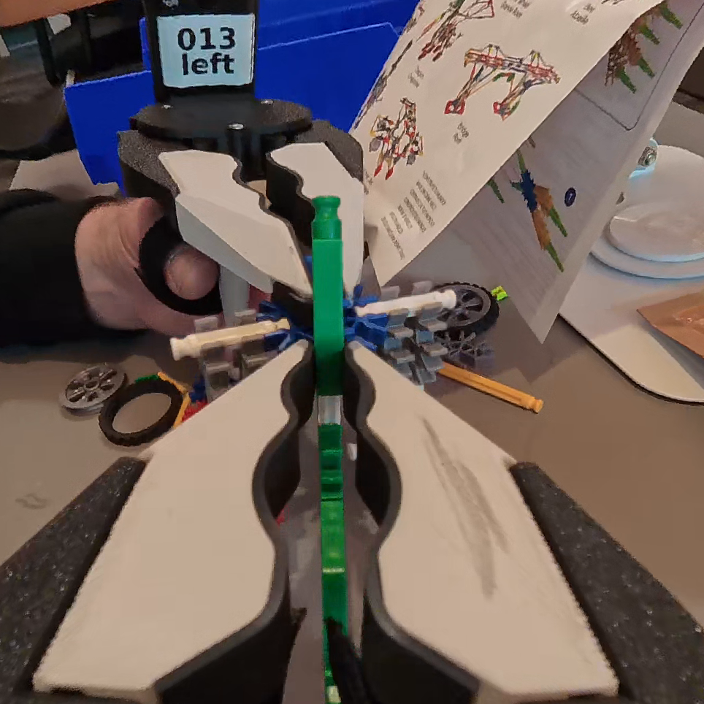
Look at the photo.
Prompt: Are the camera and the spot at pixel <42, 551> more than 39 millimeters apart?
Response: yep

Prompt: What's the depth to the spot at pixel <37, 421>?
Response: About 323 millimeters.

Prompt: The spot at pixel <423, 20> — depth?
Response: The spot at pixel <423, 20> sits about 287 millimeters away.

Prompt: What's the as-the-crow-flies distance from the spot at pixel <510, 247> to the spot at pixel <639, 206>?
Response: Around 132 millimeters.

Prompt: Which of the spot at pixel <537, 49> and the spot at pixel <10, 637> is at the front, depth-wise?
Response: The spot at pixel <10, 637> is in front.

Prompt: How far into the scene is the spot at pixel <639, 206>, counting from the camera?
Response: Looks like 368 millimeters.

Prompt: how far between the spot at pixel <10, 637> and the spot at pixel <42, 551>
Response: approx 13 millimeters

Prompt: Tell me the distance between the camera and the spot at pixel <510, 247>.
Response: Looks like 286 millimeters.

